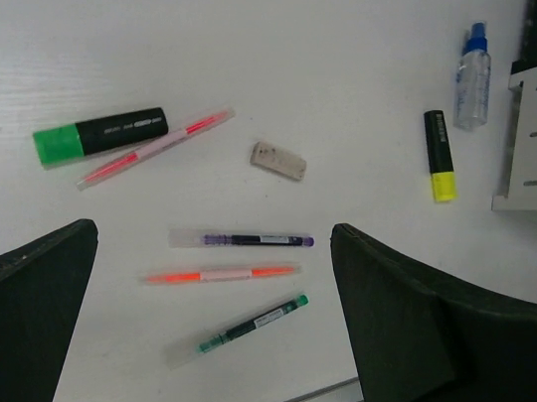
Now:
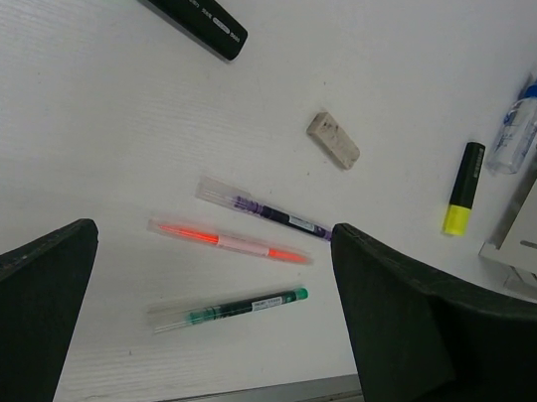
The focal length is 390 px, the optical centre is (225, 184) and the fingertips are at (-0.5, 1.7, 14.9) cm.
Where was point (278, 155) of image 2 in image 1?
[231, 191]
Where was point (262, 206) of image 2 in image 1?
[230, 237]
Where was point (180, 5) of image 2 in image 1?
[109, 139]
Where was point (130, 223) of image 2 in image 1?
[123, 285]
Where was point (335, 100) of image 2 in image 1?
[267, 128]
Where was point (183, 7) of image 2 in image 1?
[111, 138]
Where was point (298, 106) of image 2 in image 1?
[235, 146]
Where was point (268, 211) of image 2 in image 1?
[238, 239]
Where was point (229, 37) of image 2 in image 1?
[152, 124]
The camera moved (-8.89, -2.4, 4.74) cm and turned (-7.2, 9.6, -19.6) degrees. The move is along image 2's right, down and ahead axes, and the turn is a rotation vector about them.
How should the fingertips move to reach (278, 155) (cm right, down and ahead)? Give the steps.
In image 1: (231, 191)
Lens distortion: small
With the camera's turn undone = (231, 191) rotated by (7.2, -9.6, 19.6) degrees = (172, 133)
Disparity in x = 172 - 278 = -106 px
Pixels from centre = 172 - 225 = -53 px
Depth = (focal length × move right - pixels from centre × move ahead) / disparity = (390 × (-8.89) - (-53) × 4.74) / (-106) = (-3467.1 - (-251.22)) / (-106) = -3215.88 / (-106) = 30.3 cm
Right of the camera = (x - centre x) × depth / focal length = (278 - 225) × 30.3 / 390 = 4.1 cm
Down from the camera = (y - centre y) × depth / focal length = (155 - 184) × 30.3 / 390 = -2.3 cm
Offset = (right, down, depth) - fingertips = (4.1, -2.3, 30.3) - (-0.5, 1.7, 14.9) = (4.6, -4.0, 15.4) cm
Would the fingertips close on that exact spot? no
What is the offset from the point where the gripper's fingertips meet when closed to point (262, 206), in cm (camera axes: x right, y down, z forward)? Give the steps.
In image 1: (230, 237)
Lens distortion: small
With the camera's turn undone = (230, 237) rotated by (7.2, -9.6, 19.6) degrees = (156, 176)
Disparity in x = 156 - 262 = -106 px
Pixels from centre = 156 - 225 = -69 px
Depth = (focal length × move right - pixels from centre × move ahead) / disparity = (390 × (-8.89) - (-69) × 4.74) / (-106) = (-3467.1 - (-327.06)) / (-106) = -3140.04 / (-106) = 29.6 cm
Right of the camera = (x - centre x) × depth / focal length = (262 - 225) × 29.6 / 390 = 2.8 cm
Down from the camera = (y - centre y) × depth / focal length = (206 - 184) × 29.6 / 390 = 1.7 cm
Offset = (right, down, depth) - fingertips = (2.8, 1.7, 29.6) - (-0.5, 1.7, 14.9) = (3.3, 0.0, 14.7) cm
Would the fingertips close on that exact spot? no
